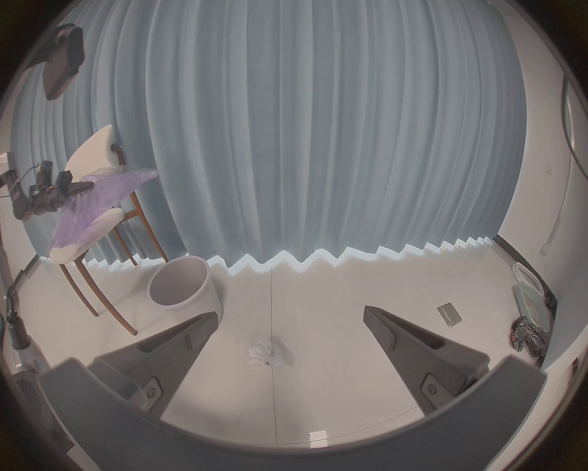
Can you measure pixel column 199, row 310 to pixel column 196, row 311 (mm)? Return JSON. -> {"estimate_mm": 12}
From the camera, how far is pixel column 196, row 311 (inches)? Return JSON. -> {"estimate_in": 16.9}
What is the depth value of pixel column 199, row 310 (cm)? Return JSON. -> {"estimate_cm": 44.0}
